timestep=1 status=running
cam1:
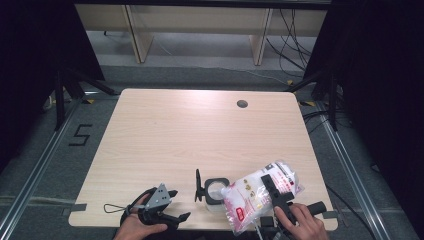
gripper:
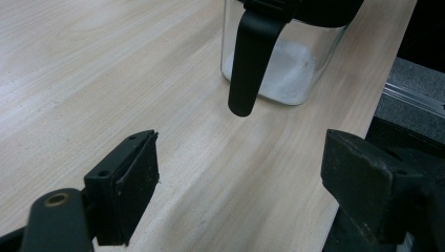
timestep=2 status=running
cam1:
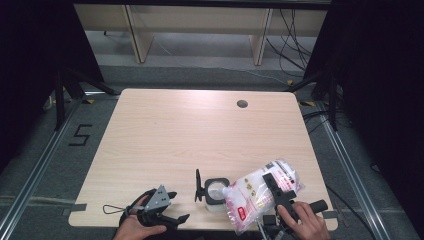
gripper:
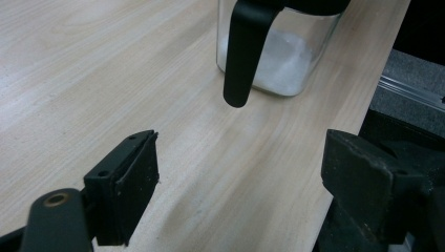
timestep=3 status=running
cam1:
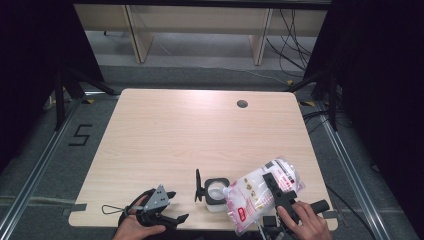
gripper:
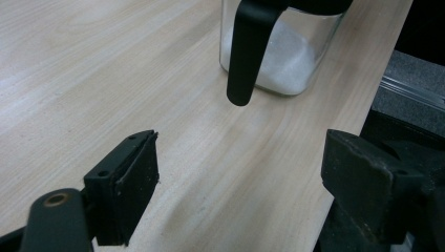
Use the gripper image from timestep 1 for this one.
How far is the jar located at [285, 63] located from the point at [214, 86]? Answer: 0.062 m
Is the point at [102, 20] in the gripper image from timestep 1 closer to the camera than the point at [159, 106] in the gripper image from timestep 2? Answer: No
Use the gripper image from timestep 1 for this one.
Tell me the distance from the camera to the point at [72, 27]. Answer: 0.213 m
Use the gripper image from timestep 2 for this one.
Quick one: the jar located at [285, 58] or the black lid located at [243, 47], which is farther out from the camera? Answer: The jar
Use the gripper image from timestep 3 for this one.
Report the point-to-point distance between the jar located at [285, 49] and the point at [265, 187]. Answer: 0.084 m
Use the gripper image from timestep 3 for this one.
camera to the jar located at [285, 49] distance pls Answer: 0.138 m
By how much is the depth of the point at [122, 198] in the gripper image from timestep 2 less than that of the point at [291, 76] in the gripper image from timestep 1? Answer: 0.077 m
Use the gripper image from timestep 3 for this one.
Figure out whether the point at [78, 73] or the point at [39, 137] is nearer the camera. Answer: The point at [39, 137]
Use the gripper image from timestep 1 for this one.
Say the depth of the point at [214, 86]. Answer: 0.180 m
